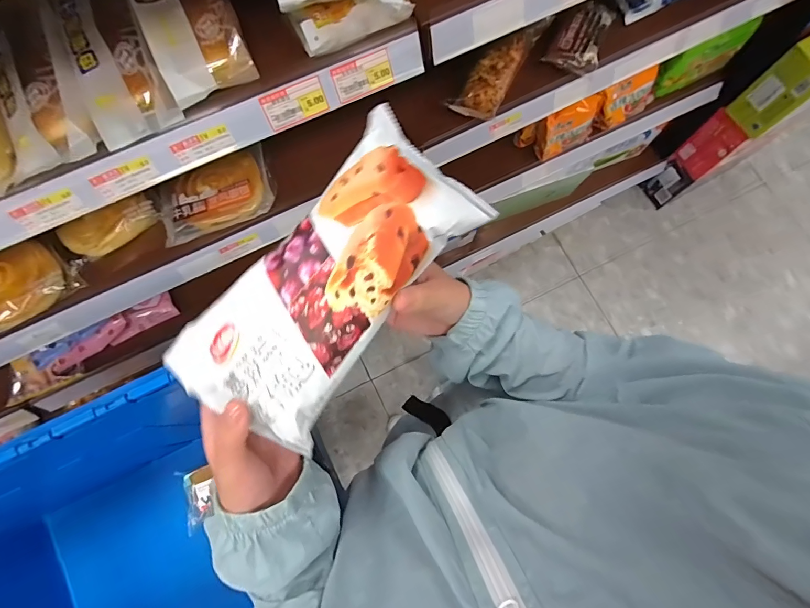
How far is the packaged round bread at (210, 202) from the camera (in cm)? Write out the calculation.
Opposite edges: (161, 216), (270, 176)
Real span ≈ 18.1 cm
Apparent span = √((270 - 161)² + (216 - 176)²) = 116 px
Focal length ≈ 400 px
Distance = focal length · real span / apparent span = 400 · 18.1 / 116 = 62.4 cm
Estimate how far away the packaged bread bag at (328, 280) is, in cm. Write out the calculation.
Opposite edges: (424, 155), (212, 411)
Real span ≈ 20.5 cm
Apparent span = √((424 - 212)² + (411 - 155)²) = 332 px
Distance = focal length · real span / apparent span = 400 · 20.5 / 332 = 24.7 cm
